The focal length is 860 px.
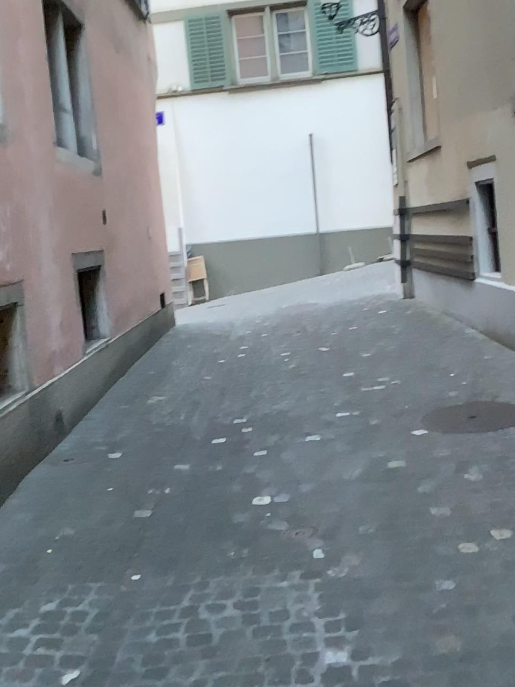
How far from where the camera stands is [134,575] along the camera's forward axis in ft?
11.8

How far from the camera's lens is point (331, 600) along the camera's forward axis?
320cm

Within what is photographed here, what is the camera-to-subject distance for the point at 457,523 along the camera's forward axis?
3.70 m

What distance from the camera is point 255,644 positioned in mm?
2942

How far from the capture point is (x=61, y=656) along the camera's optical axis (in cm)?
299

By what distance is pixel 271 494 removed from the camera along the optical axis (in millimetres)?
4372

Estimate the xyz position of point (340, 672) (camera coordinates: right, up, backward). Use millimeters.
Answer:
(255, -1007, -2710)

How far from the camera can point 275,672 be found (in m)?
2.75

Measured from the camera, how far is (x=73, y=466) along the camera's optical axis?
503 cm

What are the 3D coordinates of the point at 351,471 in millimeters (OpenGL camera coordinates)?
(499, -667, -4557)

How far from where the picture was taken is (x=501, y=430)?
16.0 feet
